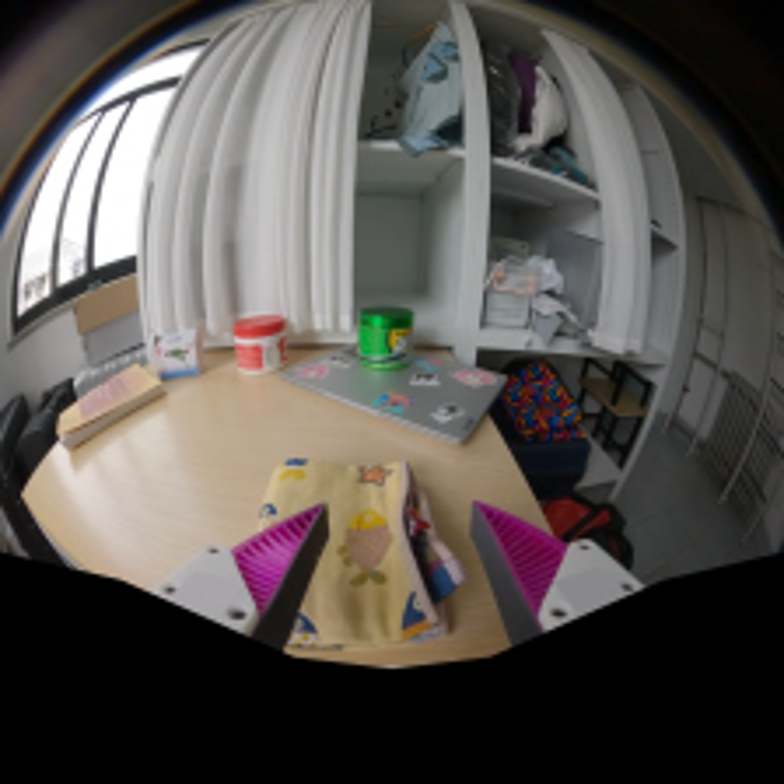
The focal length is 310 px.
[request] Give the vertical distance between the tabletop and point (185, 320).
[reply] Around 3.7 in.
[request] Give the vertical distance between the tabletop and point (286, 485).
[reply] Around 0.9 in.
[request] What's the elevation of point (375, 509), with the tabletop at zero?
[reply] Around 0.8 in.
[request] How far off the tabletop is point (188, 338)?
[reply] Around 2.8 in.
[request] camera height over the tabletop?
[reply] Around 8.0 in.
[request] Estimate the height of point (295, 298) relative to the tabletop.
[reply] Around 4.5 in.
